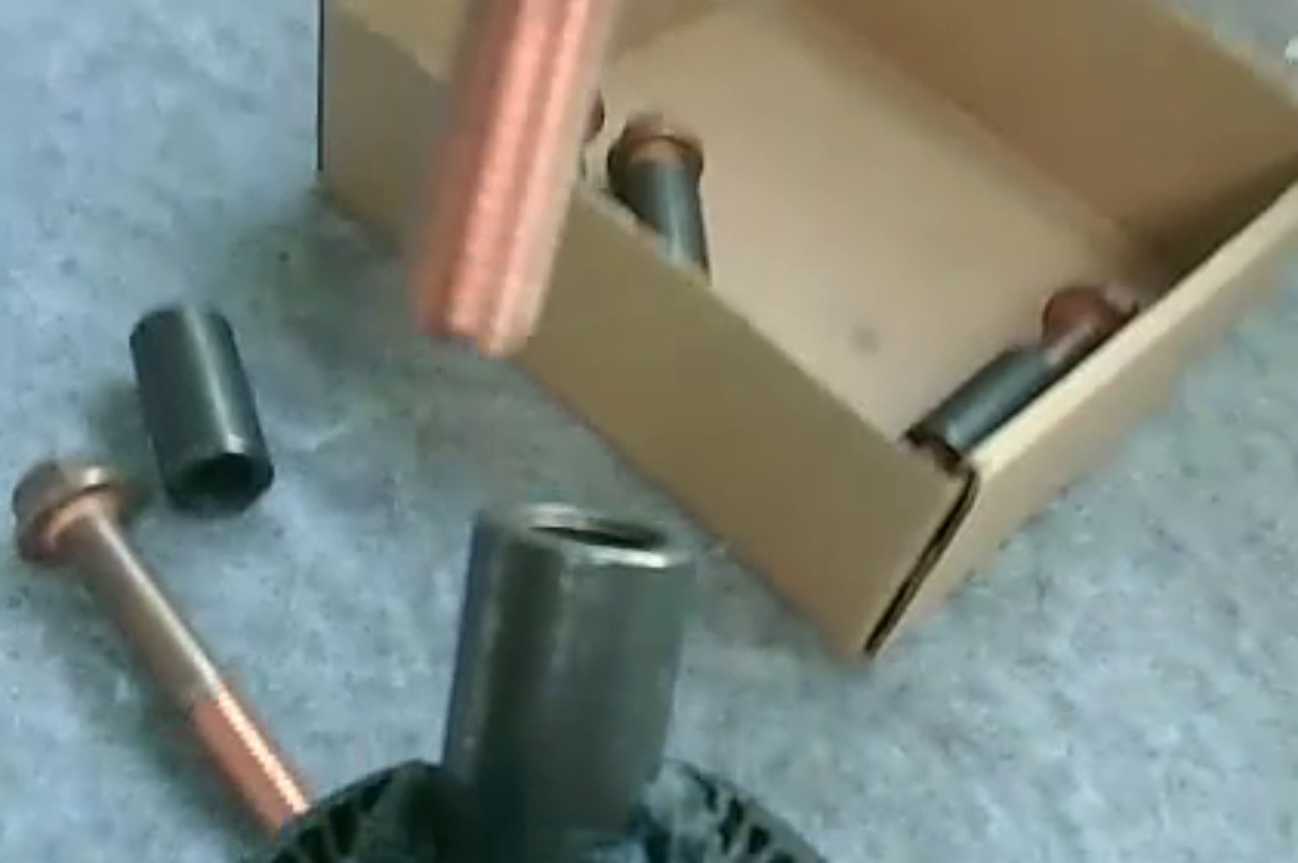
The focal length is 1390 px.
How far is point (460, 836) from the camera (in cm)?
10.9
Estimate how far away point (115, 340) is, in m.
0.251
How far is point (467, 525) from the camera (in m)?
0.242
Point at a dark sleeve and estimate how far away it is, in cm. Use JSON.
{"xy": [575, 670], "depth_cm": 10.1}
